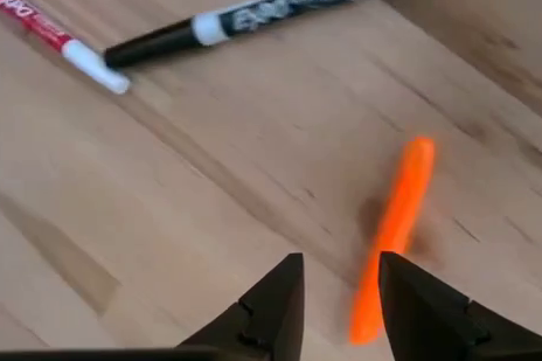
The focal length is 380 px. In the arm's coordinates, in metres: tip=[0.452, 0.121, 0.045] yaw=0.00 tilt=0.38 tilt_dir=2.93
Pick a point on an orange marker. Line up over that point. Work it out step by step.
Orange marker: pixel (397, 226)
Where the gripper would land: (377, 218)
Error right in the picture ~ 0.009 m
Error up in the picture ~ 0.000 m
Picture right, in the arm's axes = (cos(yaw), sin(yaw)) = (cos(0.00), sin(0.00)) = (1.000, 0.000)
Picture up, in the arm's axes = (-sin(yaw), cos(yaw)) = (0.000, 1.000)
Move = error right * picture right + error up * picture up = 0.009 * (1.000, 0.000) + 0.000 * (0.000, 1.000) = (0.009, 0.000) m
Goal = tip + move = (0.452, 0.121) + (0.009, 0.000) = (0.461, 0.121) m
Distance to move = sqrt(0.009**2 + 0.000**2) = 0.009 m
Lined up to begin with (within 0.02 m)? 0.009 < 0.02, so yes
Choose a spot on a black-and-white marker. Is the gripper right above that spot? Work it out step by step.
Black-and-white marker: pixel (231, 20)
Where the gripper would land: (377, 218)
Error right in the picture ~ -0.055 m
Error up in the picture ~ 0.073 m
Picture right, in the arm's axes = (cos(yaw), sin(yaw)) = (cos(0.00), sin(0.00)) = (1.000, 0.000)
Picture up, in the arm's axes = (-sin(yaw), cos(yaw)) = (0.000, 1.000)
Move = error right * picture right + error up * picture up = -0.055 * (1.000, 0.000) + 0.073 * (0.000, 1.000) = (-0.055, 0.073) m
Goal = tip + move = (0.452, 0.121) + (-0.055, 0.073) = (0.397, 0.194) m
Distance to move = sqrt((-0.055)**2 + 0.073**2) = 0.091 m
Lined up (within 0.02 m)? 0.091 >= 0.02, so no
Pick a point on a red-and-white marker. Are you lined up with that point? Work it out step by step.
Red-and-white marker: pixel (46, 34)
Where the gripper would land: (377, 218)
Error right in the picture ~ -0.145 m
Error up in the picture ~ 0.073 m
Picture right, in the arm's axes = (cos(yaw), sin(yaw)) = (cos(0.00), sin(0.00)) = (1.000, 0.000)
Picture up, in the arm's axes = (-sin(yaw), cos(yaw)) = (0.000, 1.000)
Move = error right * picture right + error up * picture up = -0.145 * (1.000, 0.000) + 0.073 * (0.000, 1.000) = (-0.145, 0.073) m
Goal = tip + move = (0.452, 0.121) + (-0.145, 0.073) = (0.307, 0.194) m
Distance to move = sqrt((-0.145)**2 + 0.073**2) = 0.162 m
Lined up (within 0.02 m)? 0.162 >= 0.02, so no
